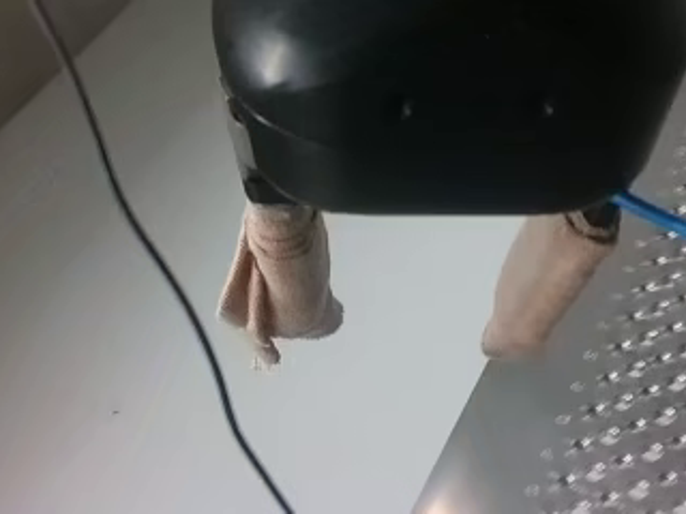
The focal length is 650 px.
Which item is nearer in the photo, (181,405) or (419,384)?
(419,384)

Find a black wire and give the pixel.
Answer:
(176,285)

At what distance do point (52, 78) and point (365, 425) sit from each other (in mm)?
1773

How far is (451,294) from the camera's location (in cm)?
115.5

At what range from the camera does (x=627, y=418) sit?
0.313 meters

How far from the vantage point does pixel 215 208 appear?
1598 millimetres

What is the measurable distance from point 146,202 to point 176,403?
24.62 inches

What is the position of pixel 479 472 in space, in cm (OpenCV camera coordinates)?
(6.8, 10.8, 32.1)

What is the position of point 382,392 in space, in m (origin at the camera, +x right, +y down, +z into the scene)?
(0.066, 0.228, 1.083)

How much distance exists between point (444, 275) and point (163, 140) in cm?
102.7

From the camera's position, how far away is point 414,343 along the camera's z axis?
1119 mm

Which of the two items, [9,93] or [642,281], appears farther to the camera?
[9,93]

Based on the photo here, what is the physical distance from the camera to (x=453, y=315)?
1127 millimetres

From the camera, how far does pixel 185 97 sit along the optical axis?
1.963 m

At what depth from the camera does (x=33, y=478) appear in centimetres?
128.9

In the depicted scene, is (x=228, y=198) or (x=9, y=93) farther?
(x=9, y=93)

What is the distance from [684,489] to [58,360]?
1.417 m

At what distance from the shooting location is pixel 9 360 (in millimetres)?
1513
